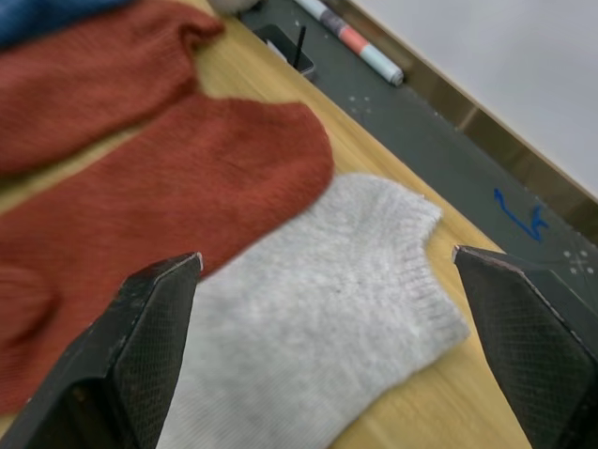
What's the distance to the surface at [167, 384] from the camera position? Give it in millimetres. It's about 79 mm away.
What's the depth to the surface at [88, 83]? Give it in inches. Its depth is about 7.4 in.
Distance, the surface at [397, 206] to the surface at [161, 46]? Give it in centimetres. 15.4 cm or so.
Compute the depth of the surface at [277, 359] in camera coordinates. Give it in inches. Around 5.3 in.
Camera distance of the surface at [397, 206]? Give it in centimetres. It's 16.6 cm away.
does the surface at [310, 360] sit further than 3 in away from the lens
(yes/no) yes
